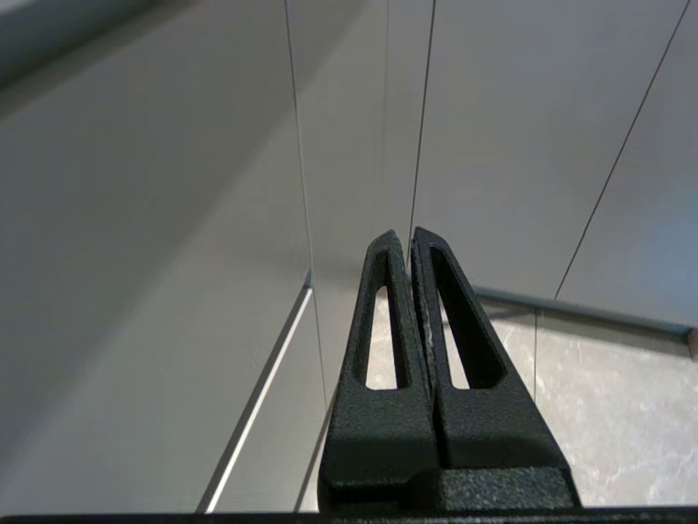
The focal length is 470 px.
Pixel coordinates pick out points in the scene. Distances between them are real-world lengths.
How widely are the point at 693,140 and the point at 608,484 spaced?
1.877ft

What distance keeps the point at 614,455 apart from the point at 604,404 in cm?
10.0

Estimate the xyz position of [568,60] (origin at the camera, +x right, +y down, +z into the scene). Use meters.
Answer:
(0.303, -0.278, 0.648)

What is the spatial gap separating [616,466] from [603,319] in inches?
12.93

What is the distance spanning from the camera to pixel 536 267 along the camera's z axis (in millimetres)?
905

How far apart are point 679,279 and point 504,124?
442 mm

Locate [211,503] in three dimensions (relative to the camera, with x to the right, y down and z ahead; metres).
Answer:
(-0.110, 0.193, 0.377)

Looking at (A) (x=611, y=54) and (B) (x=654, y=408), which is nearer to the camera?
(A) (x=611, y=54)

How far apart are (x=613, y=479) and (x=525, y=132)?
610 millimetres

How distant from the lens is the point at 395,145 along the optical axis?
0.806 metres

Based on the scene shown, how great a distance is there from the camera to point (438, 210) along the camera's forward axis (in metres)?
0.875

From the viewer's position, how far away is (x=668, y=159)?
0.699m

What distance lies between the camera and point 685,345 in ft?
3.213

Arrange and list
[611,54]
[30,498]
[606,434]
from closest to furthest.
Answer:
[30,498] < [611,54] < [606,434]

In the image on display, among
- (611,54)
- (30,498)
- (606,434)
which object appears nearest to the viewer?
(30,498)

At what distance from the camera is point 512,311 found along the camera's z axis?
104.8 centimetres

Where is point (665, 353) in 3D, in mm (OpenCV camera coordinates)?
(663, 191, 966)

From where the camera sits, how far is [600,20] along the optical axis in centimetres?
60.5

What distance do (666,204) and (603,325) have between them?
35.6cm

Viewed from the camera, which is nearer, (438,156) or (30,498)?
(30,498)

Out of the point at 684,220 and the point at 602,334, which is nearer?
the point at 684,220

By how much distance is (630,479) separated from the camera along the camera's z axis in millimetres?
795

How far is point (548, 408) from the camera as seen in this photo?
2.922 feet
